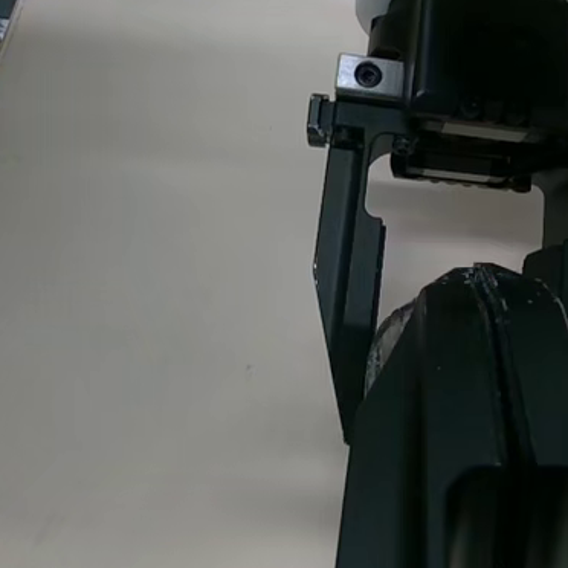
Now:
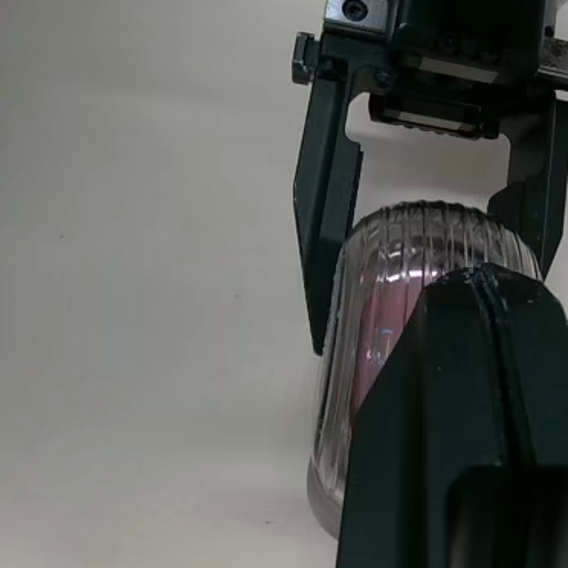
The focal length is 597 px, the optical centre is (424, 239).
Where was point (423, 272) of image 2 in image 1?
hidden
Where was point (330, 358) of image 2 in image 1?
hidden
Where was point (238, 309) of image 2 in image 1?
[261, 392]
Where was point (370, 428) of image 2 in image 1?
on the gripper
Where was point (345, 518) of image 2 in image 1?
on the gripper
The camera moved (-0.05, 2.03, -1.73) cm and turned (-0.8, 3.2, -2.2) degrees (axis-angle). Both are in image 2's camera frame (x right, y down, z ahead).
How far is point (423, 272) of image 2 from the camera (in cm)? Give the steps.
In image 1: hidden, so can't triangulate
Estimated depth ~ 11.4 cm
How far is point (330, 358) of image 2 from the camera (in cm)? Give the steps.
In image 1: hidden, so can't triangulate
Estimated depth ~ 12.0 cm
